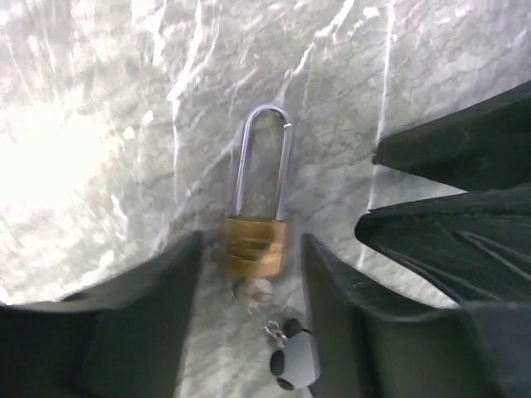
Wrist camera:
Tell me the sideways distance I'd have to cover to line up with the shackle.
Should be 0.3 in to the right.
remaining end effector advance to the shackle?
Roughly 2.0 in ahead of the tips.
